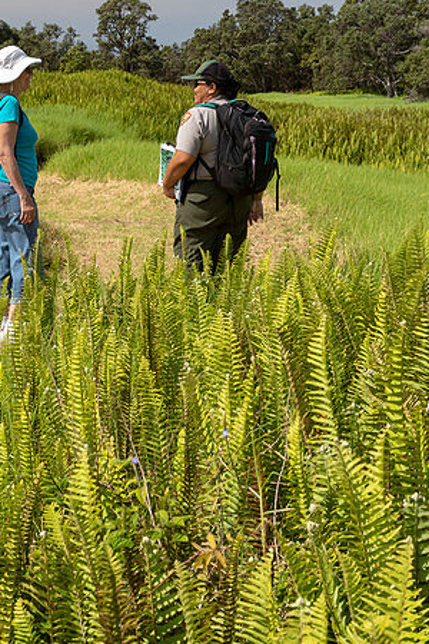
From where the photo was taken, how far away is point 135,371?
2107 millimetres

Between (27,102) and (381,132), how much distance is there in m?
8.17

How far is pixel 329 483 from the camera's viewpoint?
147cm

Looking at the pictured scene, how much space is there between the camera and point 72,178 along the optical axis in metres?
14.3

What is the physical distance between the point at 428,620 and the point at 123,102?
2129 centimetres

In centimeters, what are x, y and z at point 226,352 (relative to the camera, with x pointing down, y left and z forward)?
(7, -3, 212)

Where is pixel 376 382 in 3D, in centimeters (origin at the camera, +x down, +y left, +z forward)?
(12, -31, 176)

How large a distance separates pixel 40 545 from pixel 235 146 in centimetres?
466

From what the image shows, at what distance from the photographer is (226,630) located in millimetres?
1218

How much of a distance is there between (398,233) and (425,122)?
640 inches

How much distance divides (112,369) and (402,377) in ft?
2.51

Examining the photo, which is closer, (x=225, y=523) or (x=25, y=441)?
(x=225, y=523)

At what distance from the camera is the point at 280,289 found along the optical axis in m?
2.65

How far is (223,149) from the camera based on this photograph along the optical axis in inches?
230

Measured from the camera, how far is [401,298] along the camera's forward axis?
2.36 m

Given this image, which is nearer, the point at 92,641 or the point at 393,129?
the point at 92,641

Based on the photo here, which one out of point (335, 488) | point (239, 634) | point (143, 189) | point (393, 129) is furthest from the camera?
point (393, 129)

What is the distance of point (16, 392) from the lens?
2412mm

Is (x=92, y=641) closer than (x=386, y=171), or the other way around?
(x=92, y=641)

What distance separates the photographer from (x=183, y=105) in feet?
75.1

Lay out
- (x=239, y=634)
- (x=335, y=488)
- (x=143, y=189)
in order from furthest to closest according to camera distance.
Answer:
(x=143, y=189) → (x=335, y=488) → (x=239, y=634)

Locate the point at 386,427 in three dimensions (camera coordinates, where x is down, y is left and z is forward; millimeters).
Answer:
(181, -293, 1562)

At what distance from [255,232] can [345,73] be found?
230 ft
